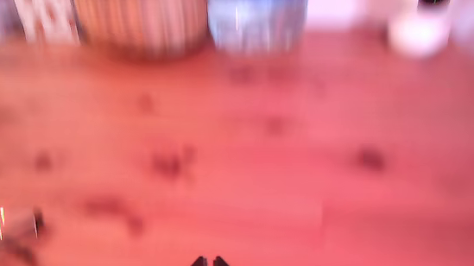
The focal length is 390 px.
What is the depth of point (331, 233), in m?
0.31
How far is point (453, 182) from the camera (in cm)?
34.4
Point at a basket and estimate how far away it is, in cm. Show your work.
Location: (154, 16)
Edge pixels: (78, 16), (206, 16)
Span in the image = 206 − 78 = 128 px
True span ≈ 19.8 cm
Depth = focal length × true span / span in the image = 390 × 19.8 / 128 = 60.3 cm
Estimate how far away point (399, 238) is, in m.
0.30
